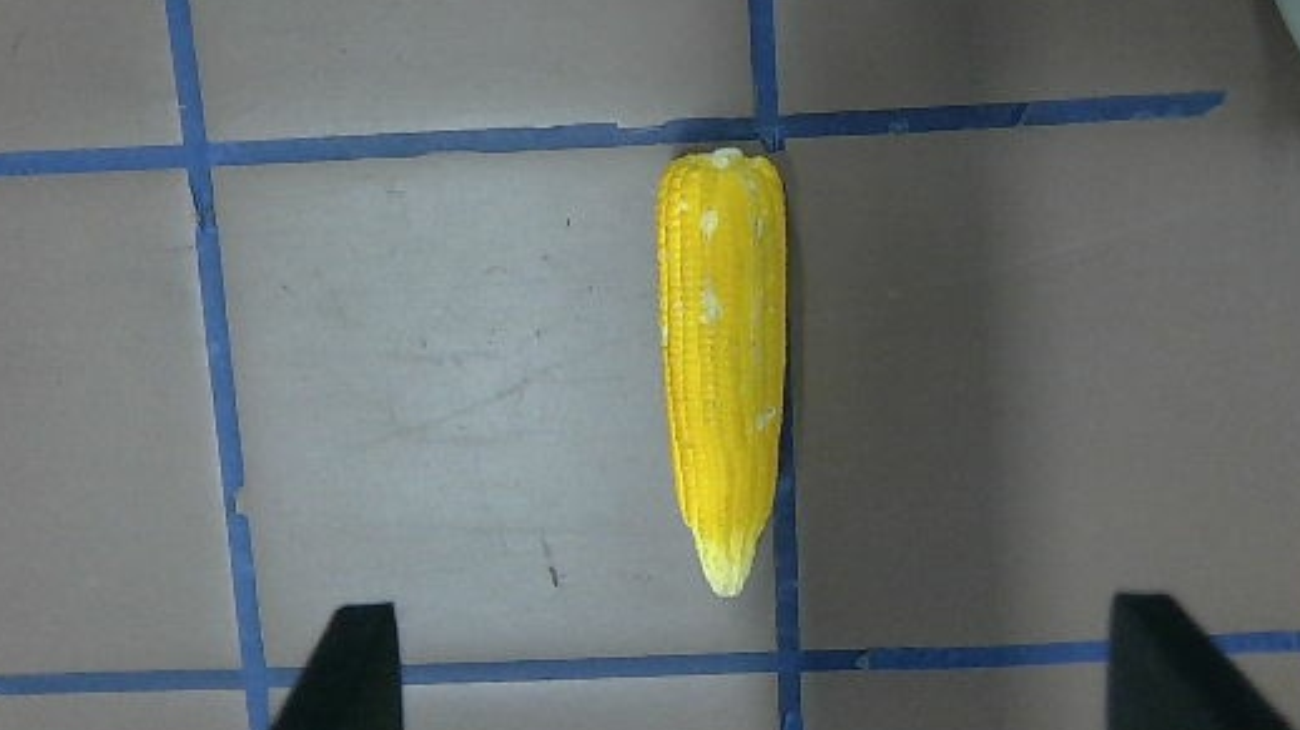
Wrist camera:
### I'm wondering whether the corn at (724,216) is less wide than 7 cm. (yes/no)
yes

